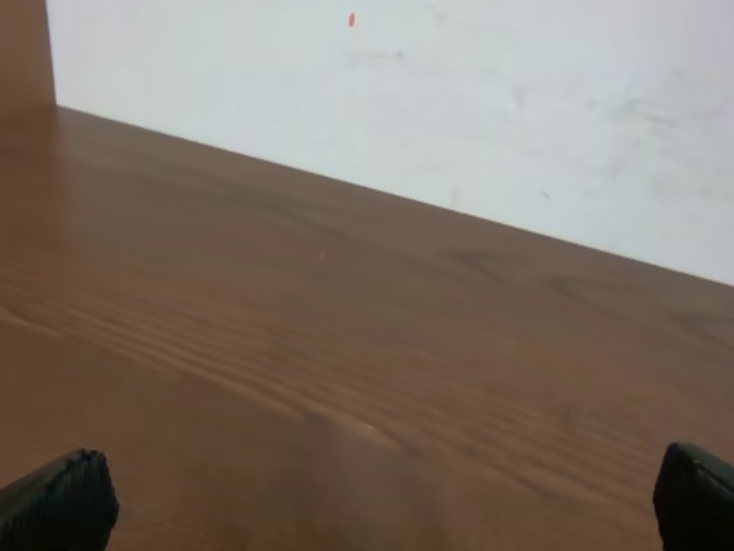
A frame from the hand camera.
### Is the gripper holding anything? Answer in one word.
No

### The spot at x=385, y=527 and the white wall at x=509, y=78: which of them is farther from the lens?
white wall at x=509, y=78

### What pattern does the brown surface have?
It has a streaky wood-grain pattern.

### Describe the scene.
A brown wooden surface with visible grain fills most of the view, and nothing is resting on it. Behind it is a white, wall-like surface with faint smudges and a small red-orange mark. Two dark gripper tips show at the bottom corners.

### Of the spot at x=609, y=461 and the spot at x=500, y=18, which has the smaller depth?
spot at x=609, y=461

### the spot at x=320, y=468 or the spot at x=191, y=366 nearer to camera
spot at x=320, y=468

